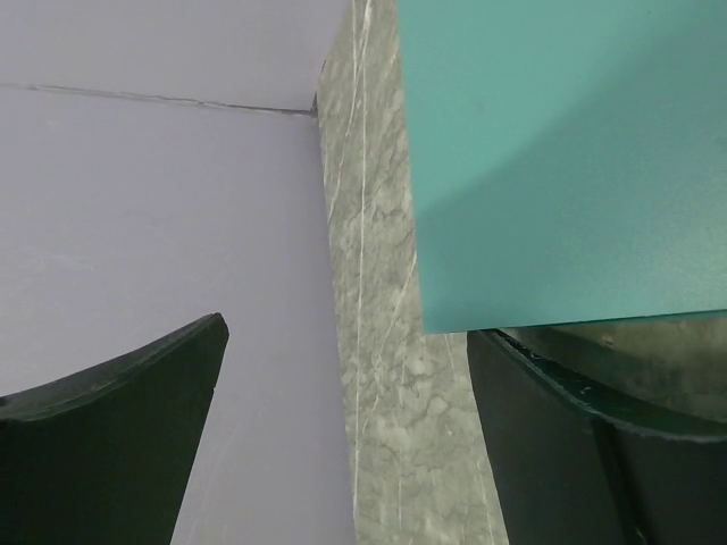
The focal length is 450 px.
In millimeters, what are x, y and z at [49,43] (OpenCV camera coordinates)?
(-249, -185, 350)

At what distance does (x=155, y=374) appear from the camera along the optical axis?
0.101m

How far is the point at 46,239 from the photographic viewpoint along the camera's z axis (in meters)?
0.355

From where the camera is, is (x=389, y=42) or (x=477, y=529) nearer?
(x=477, y=529)

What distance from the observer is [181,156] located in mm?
410

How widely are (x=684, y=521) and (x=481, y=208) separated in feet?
0.357

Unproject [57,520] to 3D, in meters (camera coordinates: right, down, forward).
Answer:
(-0.050, 0.040, 0.072)

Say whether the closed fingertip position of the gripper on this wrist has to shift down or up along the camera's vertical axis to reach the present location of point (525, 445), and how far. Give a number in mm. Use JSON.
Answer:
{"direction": "down", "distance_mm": 20}

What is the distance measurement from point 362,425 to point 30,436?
26.2 centimetres

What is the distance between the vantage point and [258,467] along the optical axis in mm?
352

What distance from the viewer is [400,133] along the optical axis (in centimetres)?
24.1

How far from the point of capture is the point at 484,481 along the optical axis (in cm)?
17.3

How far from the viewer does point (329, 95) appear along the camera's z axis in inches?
14.61

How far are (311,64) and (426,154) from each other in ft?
0.918

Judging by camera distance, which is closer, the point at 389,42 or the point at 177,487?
the point at 177,487

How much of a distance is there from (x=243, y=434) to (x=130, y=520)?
28.0cm

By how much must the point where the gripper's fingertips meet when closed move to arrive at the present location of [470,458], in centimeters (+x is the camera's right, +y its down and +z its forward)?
(5.1, 5.7, 3.2)

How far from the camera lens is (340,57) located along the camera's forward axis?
1.120 ft

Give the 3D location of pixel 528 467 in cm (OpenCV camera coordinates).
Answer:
(3.6, 4.1, 9.5)

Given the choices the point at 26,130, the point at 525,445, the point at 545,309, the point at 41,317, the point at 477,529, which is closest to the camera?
the point at 525,445

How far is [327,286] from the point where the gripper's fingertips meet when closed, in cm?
26.3

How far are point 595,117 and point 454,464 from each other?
150mm

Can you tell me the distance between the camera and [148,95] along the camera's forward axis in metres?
0.418

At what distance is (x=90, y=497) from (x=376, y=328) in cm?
20.9

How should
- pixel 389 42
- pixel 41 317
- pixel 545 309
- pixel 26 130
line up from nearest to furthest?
pixel 545 309 < pixel 389 42 < pixel 41 317 < pixel 26 130

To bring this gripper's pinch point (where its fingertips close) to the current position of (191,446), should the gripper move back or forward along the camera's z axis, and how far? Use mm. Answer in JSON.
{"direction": "back", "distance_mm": 27}

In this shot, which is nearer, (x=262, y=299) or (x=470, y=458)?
(x=470, y=458)
